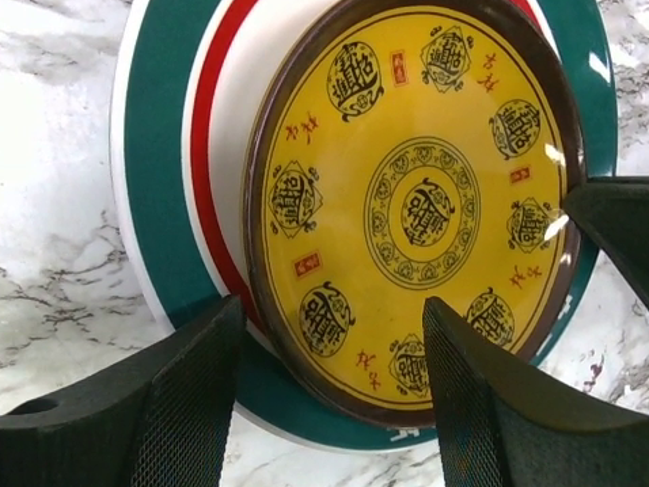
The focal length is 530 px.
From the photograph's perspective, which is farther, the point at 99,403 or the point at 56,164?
the point at 56,164

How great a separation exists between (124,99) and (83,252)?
0.083 metres

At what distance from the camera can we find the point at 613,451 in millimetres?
44

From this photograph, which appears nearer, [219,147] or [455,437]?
[455,437]

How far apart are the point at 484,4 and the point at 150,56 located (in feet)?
0.371

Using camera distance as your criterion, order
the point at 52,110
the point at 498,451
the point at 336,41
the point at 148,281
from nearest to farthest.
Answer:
the point at 498,451 → the point at 148,281 → the point at 336,41 → the point at 52,110

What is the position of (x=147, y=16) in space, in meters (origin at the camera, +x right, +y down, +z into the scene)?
(-0.042, -0.054, 0.128)

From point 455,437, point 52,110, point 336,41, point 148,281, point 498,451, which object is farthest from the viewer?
point 52,110

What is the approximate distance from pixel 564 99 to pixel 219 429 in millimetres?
173

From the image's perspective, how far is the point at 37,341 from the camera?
189 millimetres

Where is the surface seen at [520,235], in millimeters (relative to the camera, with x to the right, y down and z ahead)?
(80, -3, 211)

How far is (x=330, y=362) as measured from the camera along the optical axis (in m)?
0.168

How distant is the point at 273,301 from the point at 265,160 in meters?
0.040

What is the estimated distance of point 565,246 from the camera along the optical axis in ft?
0.706

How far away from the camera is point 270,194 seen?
153mm

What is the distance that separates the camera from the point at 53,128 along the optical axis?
18.2 cm

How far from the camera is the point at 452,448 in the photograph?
0.103 m

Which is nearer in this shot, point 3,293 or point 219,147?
point 219,147

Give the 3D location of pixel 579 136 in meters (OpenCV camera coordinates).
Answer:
(0.103, -0.043, 0.208)

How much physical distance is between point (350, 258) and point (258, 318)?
0.130 ft

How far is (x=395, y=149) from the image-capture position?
0.591 feet

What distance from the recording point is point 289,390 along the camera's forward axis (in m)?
0.158

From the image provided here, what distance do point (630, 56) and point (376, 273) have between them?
0.689 ft
